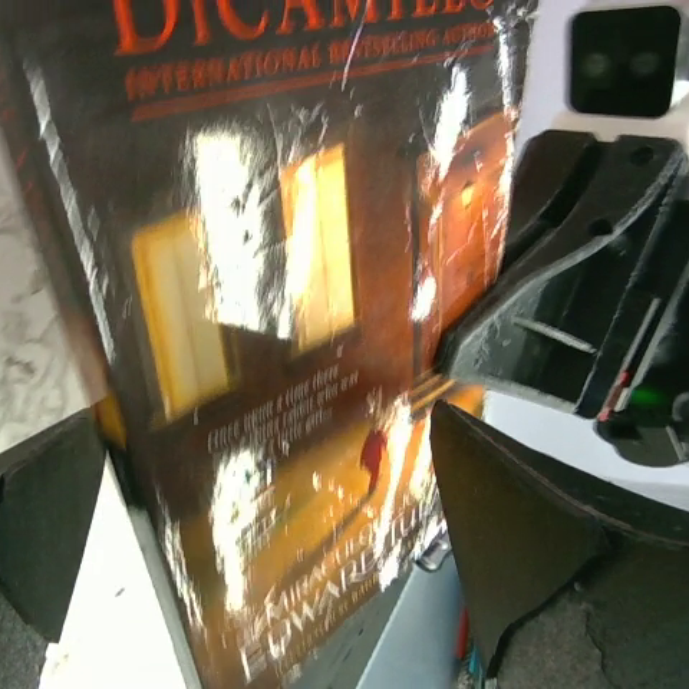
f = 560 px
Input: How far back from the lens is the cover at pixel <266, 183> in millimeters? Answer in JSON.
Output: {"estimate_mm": 105}
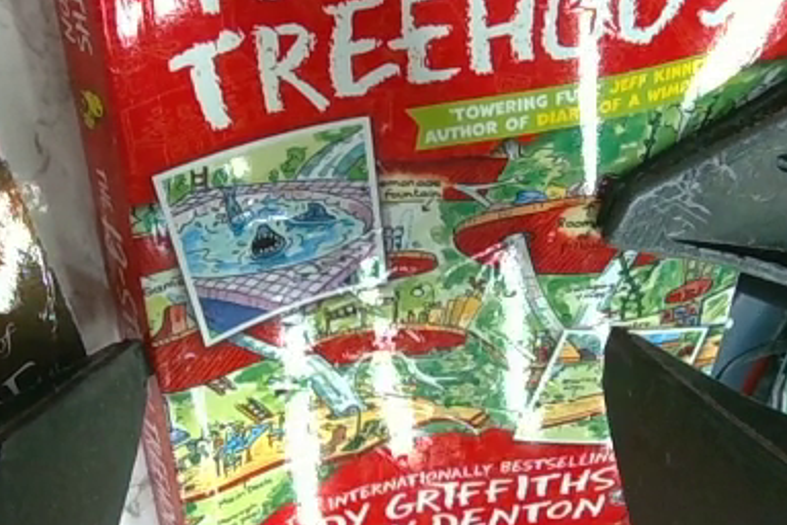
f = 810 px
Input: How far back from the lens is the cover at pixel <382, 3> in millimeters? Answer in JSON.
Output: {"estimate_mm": 122}
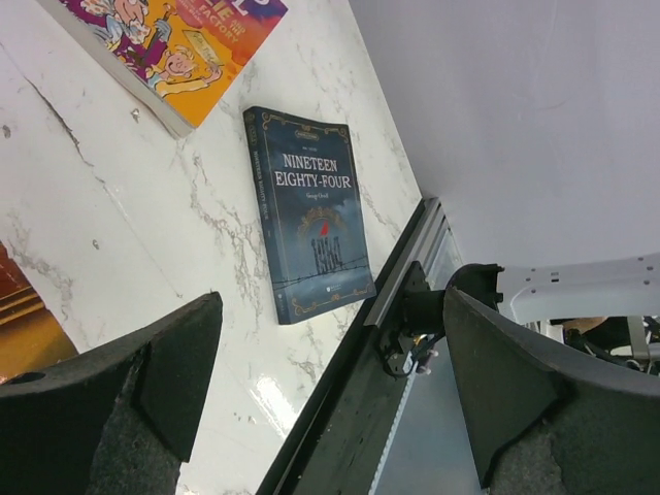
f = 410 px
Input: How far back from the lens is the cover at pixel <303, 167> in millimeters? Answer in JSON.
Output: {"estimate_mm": 427}
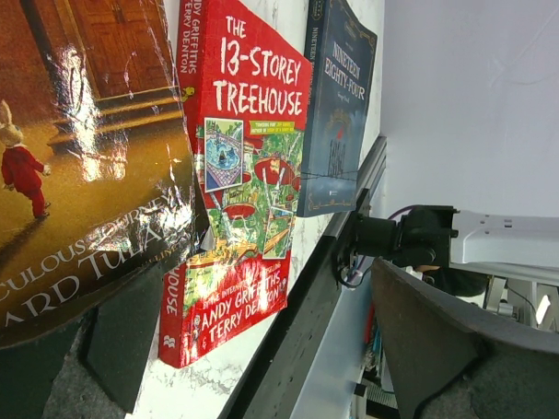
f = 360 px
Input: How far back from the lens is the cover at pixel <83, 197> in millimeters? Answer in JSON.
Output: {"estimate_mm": 118}
